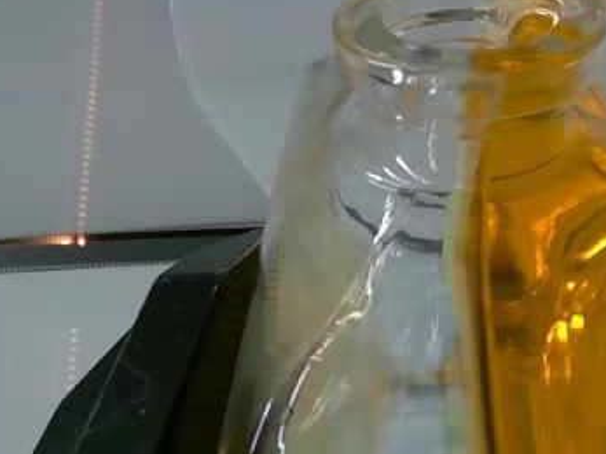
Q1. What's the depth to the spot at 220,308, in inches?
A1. 3.0 in

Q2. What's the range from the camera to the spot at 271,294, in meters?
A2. 0.080 m

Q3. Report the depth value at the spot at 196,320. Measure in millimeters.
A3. 72 mm

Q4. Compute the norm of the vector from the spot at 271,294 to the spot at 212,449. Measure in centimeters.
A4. 1.8 cm

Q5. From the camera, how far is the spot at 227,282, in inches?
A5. 3.1 in

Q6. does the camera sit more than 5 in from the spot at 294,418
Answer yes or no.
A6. no

